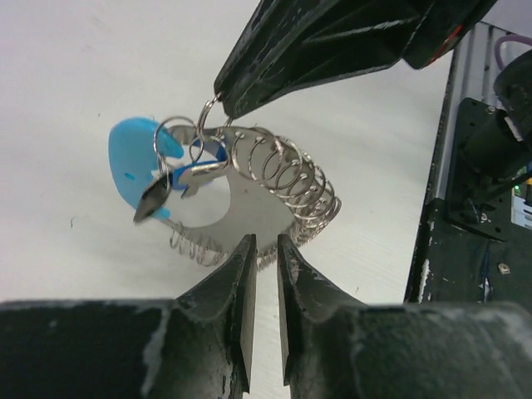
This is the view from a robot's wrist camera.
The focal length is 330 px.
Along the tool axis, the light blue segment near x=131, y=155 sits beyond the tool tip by 45 mm.
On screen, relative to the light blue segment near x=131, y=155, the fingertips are lower.
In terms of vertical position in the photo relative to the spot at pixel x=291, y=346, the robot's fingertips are further up.
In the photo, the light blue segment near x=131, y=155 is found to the left of the gripper.
